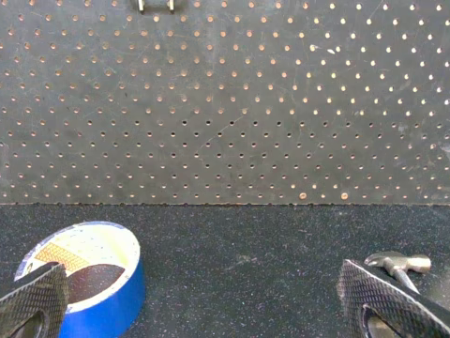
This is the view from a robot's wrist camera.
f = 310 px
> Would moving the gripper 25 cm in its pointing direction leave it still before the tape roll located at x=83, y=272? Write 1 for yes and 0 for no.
0
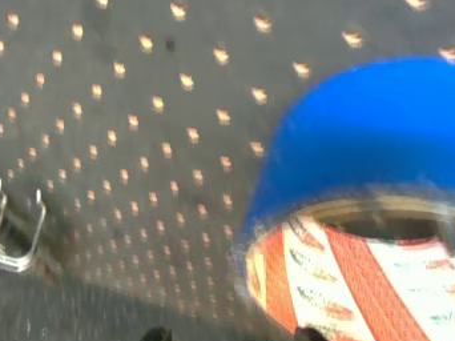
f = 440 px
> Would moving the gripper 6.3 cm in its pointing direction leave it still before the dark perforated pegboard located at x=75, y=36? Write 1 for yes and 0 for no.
1
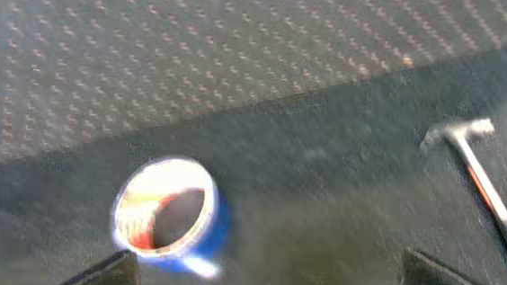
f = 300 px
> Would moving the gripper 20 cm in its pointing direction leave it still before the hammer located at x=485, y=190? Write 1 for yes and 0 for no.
0
